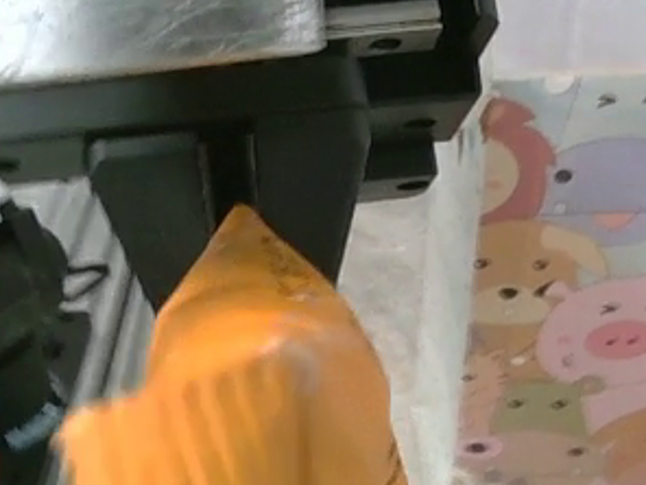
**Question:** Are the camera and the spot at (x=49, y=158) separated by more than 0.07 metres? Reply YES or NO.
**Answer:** YES.

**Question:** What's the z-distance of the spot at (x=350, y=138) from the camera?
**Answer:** Approximately 0.146 metres.

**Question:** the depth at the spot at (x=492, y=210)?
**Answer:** Approximately 0.309 metres.

